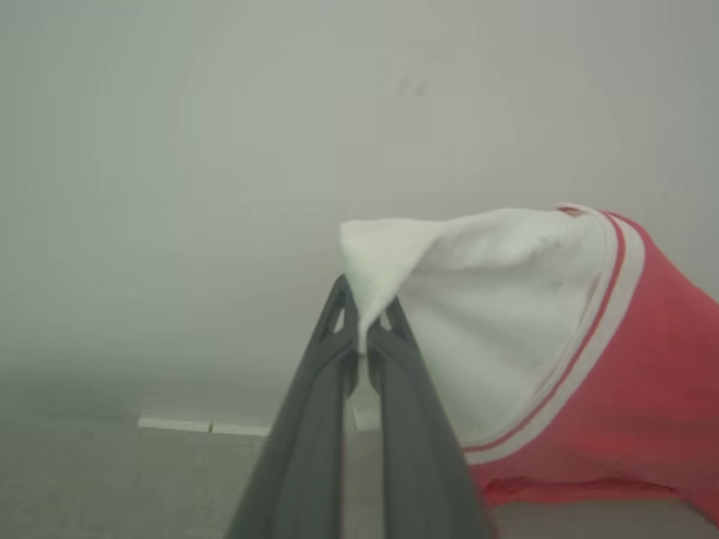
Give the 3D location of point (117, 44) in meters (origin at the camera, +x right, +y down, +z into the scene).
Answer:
(-0.185, -0.172, 0.275)

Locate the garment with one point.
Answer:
(658, 360)

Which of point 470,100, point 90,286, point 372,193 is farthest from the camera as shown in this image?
point 90,286

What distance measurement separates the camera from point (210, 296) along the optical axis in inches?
14.97

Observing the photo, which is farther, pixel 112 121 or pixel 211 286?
pixel 211 286

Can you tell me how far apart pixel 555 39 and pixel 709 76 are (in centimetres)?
14.1

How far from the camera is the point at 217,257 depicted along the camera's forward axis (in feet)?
1.192

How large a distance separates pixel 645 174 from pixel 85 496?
499 millimetres

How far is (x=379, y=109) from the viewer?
29.4cm

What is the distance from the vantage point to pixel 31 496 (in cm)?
22.5

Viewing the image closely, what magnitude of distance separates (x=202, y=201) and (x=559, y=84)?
1.055 ft

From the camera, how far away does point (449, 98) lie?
11.35 inches

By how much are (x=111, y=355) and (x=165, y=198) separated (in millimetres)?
179

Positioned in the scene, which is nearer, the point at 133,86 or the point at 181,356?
the point at 133,86

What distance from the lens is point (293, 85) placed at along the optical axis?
28.7 centimetres

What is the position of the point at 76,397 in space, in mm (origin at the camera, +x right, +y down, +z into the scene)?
(-295, 134, 388)

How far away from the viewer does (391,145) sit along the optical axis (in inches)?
12.11

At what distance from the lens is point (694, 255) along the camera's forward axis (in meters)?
0.354
